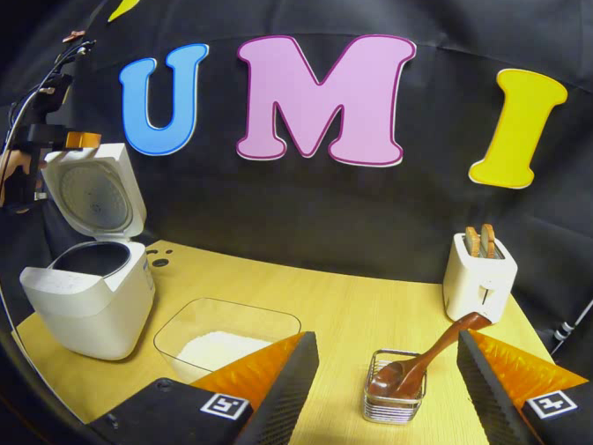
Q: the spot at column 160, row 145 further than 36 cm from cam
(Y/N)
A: Y.
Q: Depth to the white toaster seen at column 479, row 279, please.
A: Maybe 41.6 cm.
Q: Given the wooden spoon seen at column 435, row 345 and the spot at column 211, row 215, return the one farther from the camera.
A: The spot at column 211, row 215 is deeper.
